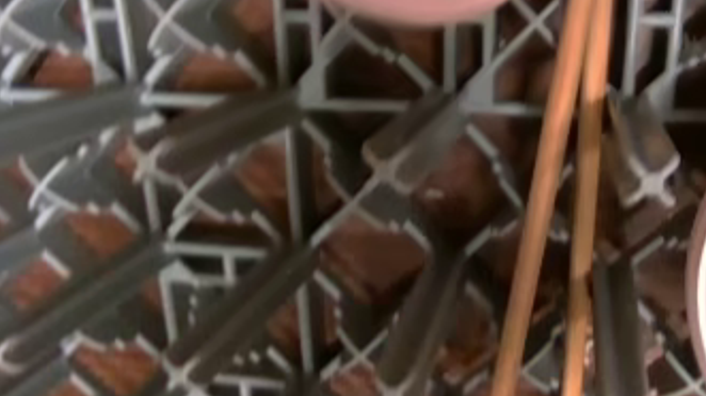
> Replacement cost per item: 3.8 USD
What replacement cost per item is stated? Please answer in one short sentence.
The stated replacement cost is 3.8 USD per item.
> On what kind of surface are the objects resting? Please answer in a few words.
A grey plastic lattice rack
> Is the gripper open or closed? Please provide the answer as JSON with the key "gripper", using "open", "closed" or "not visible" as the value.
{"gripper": "not visible"}
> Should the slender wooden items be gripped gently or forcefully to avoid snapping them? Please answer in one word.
Gently
> Looking at this photo, what's the depth of the chopsticks at (534, 267) (mm)?
Around 200 mm.
